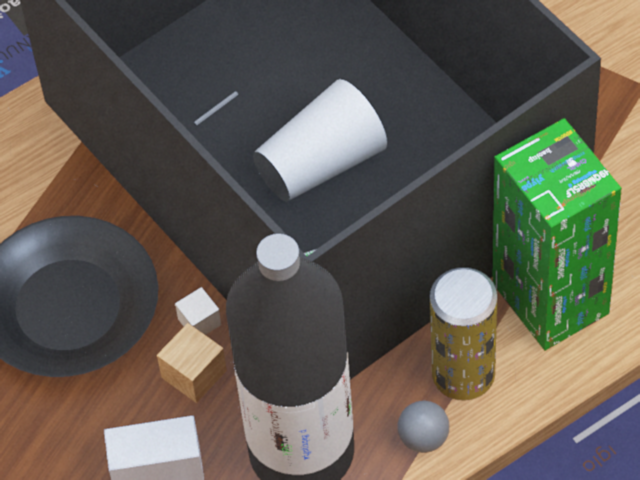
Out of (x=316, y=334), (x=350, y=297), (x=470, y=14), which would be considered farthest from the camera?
(x=470, y=14)

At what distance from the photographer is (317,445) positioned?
200.9 cm

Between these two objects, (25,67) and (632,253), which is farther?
(25,67)

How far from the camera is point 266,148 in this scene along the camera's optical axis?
2184mm

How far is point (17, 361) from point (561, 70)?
51.4 centimetres

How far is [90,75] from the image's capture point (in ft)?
6.97

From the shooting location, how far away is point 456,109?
7.444ft

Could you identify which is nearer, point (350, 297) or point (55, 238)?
point (350, 297)

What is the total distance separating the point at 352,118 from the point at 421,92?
0.12 meters

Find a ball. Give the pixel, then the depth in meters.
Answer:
[423, 426], 2.062 meters

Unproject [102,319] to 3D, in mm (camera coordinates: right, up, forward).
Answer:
(-185, -68, 2172)

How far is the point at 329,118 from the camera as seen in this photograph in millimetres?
2186

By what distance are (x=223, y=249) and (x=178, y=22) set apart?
0.32 meters

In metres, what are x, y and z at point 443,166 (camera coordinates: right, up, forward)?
(0.096, 0.057, 1.978)

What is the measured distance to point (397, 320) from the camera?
211.4 cm

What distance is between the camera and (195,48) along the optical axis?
231.8 cm

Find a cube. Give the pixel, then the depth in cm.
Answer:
[198,312], 214.4 cm

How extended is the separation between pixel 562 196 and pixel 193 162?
29.3 centimetres

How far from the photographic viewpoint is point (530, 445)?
2.11 metres
